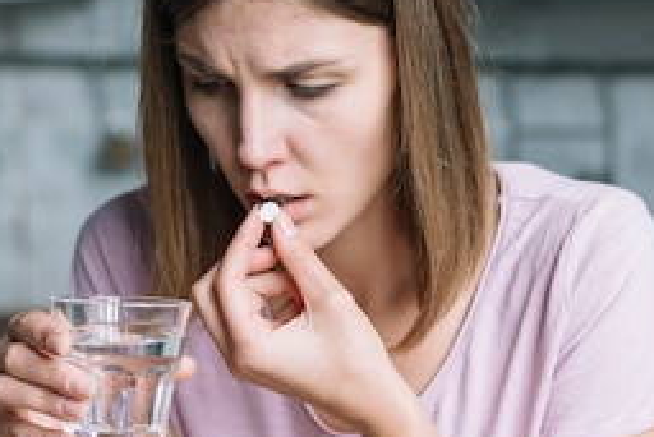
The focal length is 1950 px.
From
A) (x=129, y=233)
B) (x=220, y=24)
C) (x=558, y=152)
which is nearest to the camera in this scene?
(x=220, y=24)

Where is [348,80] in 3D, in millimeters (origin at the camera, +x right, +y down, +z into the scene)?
(19, -117, 1662)

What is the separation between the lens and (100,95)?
12.8 ft

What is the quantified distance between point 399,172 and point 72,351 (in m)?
0.41

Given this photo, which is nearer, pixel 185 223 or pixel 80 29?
pixel 185 223

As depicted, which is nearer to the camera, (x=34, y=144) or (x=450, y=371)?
(x=450, y=371)

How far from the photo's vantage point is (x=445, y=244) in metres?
1.78

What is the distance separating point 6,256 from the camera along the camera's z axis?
4.03 meters

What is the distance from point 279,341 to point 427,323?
0.31 m

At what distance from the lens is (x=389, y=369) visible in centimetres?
154

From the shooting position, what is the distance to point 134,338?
1.47m

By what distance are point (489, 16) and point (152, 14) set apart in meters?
1.85

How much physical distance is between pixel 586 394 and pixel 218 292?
1.23 feet

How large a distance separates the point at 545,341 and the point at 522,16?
1854 mm

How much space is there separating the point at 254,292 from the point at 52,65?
2426 mm

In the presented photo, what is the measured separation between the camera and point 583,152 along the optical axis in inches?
139

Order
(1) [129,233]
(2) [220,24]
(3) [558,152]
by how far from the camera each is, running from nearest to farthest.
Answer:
(2) [220,24] < (1) [129,233] < (3) [558,152]

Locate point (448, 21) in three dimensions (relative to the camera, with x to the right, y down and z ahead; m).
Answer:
(0.11, -0.17, 1.74)

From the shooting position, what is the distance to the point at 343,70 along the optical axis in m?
1.65

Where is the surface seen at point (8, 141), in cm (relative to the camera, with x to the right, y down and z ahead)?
(-65, -15, 401)

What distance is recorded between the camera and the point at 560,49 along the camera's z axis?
3.54 metres

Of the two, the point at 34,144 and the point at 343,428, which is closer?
the point at 343,428

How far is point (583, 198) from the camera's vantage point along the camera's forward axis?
1836 millimetres
